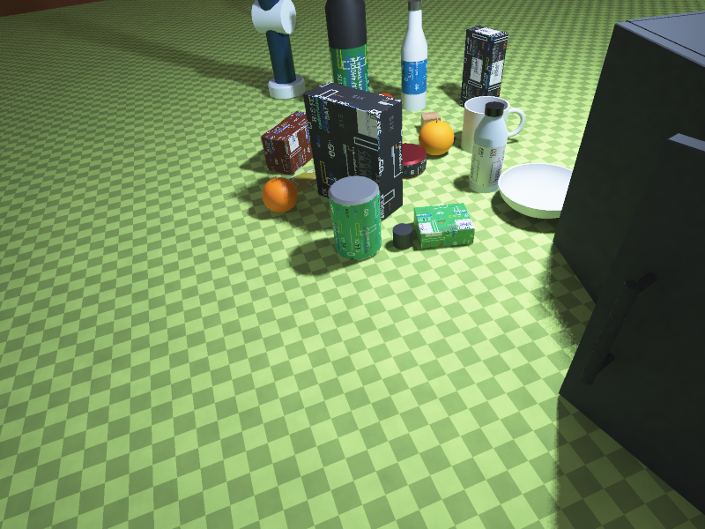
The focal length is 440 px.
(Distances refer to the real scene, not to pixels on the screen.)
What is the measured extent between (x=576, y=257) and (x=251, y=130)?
78.7 centimetres

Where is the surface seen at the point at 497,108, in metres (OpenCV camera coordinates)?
(0.231, -0.247, 0.702)

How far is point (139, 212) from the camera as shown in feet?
2.75

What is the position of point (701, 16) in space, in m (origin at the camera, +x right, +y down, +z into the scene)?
(0.370, -0.263, 0.467)

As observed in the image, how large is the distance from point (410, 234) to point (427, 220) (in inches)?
1.62

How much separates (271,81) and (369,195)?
29.71 inches

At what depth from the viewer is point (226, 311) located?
62.7 cm

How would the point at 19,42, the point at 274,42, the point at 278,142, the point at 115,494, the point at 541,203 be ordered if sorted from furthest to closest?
the point at 19,42 > the point at 274,42 > the point at 278,142 > the point at 541,203 > the point at 115,494

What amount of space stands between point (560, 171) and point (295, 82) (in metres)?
0.74

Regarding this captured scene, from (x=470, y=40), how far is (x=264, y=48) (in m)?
0.87

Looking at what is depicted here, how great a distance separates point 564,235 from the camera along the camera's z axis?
2.097ft

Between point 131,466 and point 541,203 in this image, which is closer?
point 131,466

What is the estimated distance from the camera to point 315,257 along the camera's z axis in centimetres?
69.8

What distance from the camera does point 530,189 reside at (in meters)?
0.78

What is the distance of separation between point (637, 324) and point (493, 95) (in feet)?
2.51

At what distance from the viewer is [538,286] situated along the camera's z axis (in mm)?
614

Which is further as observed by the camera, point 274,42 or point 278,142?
point 274,42

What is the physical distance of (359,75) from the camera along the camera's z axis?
1019mm

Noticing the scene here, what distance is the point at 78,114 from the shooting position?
124.0 centimetres

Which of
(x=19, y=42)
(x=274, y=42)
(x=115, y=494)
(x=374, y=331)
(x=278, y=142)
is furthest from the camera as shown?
(x=19, y=42)

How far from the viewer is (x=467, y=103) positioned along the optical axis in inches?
34.81

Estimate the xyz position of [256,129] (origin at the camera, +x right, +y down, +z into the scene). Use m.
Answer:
(-0.234, -0.329, 1.072)
